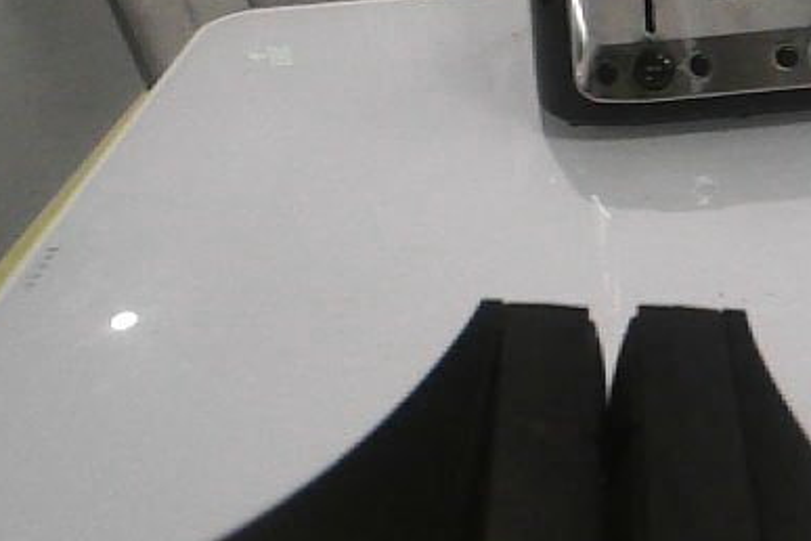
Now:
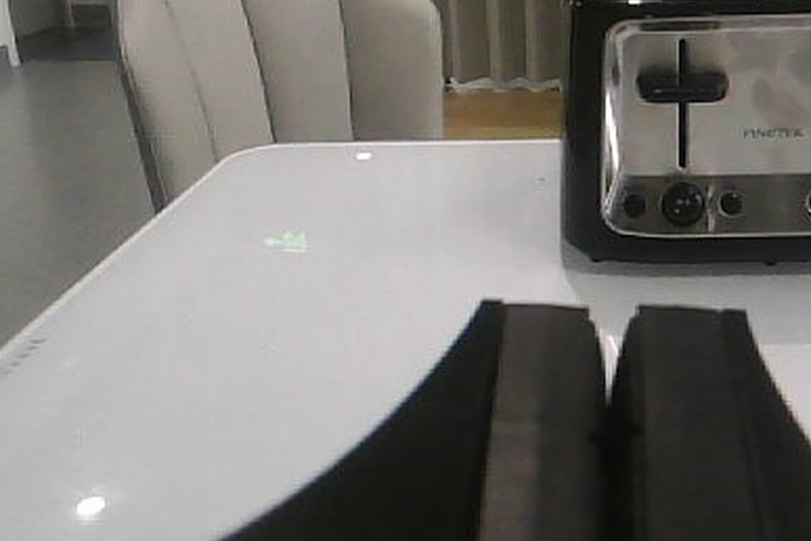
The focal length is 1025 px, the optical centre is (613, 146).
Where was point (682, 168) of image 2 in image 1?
[650, 34]
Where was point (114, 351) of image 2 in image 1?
[126, 256]
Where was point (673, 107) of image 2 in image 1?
out of view
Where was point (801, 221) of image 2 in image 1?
[769, 76]
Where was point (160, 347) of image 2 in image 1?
[169, 248]
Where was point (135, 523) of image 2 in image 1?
[176, 430]
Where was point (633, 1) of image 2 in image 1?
out of view
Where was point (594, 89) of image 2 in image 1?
out of view
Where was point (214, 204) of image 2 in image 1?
[196, 86]
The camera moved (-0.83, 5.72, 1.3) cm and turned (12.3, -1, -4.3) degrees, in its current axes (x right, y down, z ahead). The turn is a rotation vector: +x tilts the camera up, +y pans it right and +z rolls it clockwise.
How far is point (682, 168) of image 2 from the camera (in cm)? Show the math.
In image 1: (650, 34)
Lens distortion: small
Corrected for the turn = (650, 34) rotated by (-12.3, 1, 4.3) degrees = (668, 258)
Parallax in y = 258 - 168 = 90 px
Pixels from centre = 258 - 146 = 112 px
Depth = (focal length * move down - pixels from centre * move ahead) / parallax = (1025 * 5.72 - 112 * 1.3) / 90 = (5863 - 145.6) / 90 = 5717.4 / 90 = 63.5 cm
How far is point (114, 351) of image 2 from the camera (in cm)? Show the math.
In image 1: (126, 256)
Lens distortion: small
Corrected for the turn = (126, 256) rotated by (-12.3, 1, 4.3) degrees = (112, 447)
Parallax in y = 447 - 351 = 96 px
Pixels from centre = 447 - 146 = 301 px
Depth = (focal length * move down - pixels from centre * move ahead) / parallax = (1025 * 5.72 - 301 * 1.3) / 96 = (5863 - 391.3) / 96 = 5471.7 / 96 = 57.0 cm
